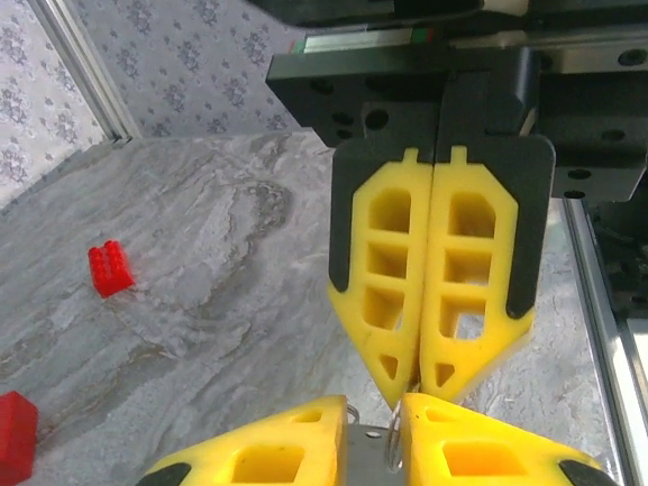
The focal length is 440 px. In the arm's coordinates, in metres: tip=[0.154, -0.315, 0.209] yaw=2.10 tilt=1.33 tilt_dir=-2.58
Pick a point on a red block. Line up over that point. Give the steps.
Red block: pixel (18, 414)
Going straight down, the gripper lands: below the picture
Gap right in the picture ≈ -0.285 m
Gap up in the picture ≈ 0.119 m
Picture right, in the arm's axes = (cos(yaw), sin(yaw)) = (cos(2.10), sin(2.10)) = (-0.505, 0.863)
Picture up, in the arm's axes = (-sin(yaw), cos(yaw)) = (-0.863, -0.505)
Move = gap right * picture right + gap up * picture up = -0.285 * (-0.505, 0.863) + 0.119 * (-0.863, -0.505) = (0.041, -0.306) m
Goal = tip + move = (0.154, -0.315) + (0.041, -0.306) = (0.195, -0.621) m
Distance to move = sqrt(0.041^2 + (-0.306)^2) = 0.309 m
Lined up to begin with (within 0.02 m)? 0.309 >= 0.02, so no
